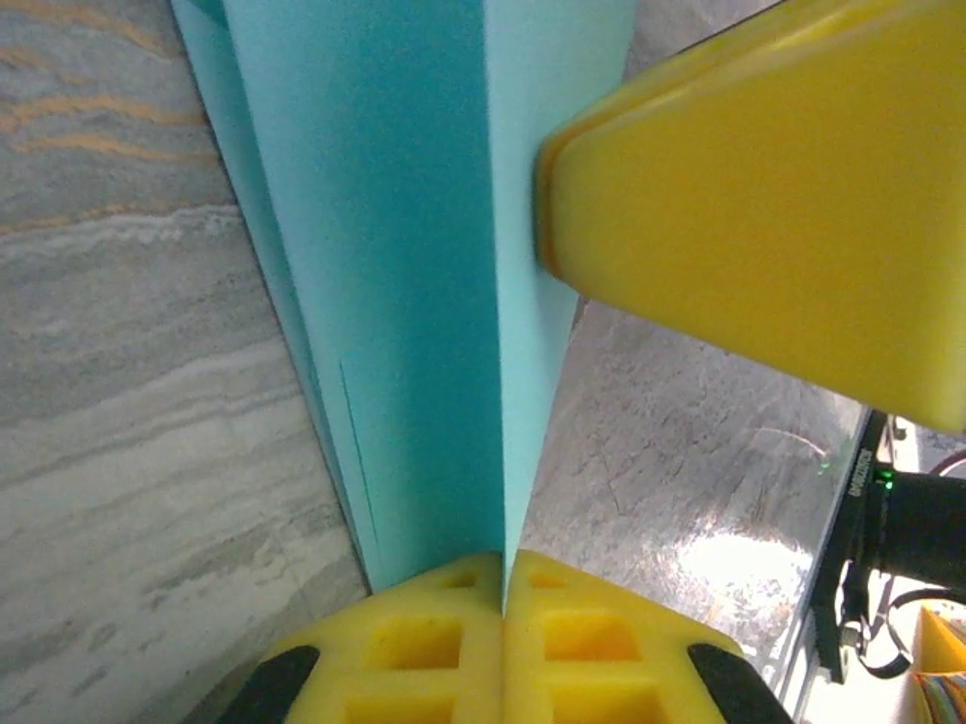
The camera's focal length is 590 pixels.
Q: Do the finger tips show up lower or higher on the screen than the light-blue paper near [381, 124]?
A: Lower
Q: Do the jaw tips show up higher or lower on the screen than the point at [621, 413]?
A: Lower
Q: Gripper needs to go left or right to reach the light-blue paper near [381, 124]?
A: Left
